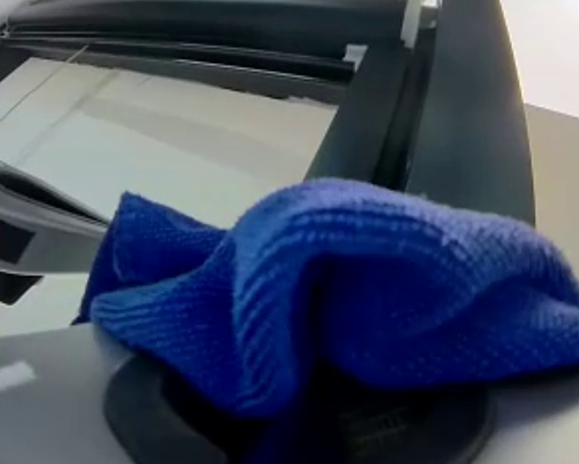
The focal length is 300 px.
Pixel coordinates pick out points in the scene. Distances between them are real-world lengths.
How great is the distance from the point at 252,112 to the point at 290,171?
93 mm

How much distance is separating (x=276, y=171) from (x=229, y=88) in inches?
5.42

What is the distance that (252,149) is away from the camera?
0.277m

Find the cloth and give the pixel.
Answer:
[347,280]

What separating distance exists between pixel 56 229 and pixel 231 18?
226 millimetres

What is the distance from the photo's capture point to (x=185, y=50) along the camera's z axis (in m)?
0.253

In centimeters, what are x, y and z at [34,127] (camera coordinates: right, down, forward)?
(-39.0, -13.0, 36.1)

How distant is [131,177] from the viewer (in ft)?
0.935

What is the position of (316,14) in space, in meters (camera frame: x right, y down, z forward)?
(0.020, -0.170, 0.195)

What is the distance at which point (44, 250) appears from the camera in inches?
5.21

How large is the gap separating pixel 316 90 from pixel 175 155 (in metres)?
0.157

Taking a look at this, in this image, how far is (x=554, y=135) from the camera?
231 millimetres

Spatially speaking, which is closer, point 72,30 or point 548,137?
point 548,137

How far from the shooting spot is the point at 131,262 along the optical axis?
0.093 m

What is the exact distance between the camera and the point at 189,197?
0.264 metres

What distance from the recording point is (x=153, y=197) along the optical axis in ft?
0.886

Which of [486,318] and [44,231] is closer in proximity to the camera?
[486,318]

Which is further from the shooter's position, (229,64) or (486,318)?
(229,64)
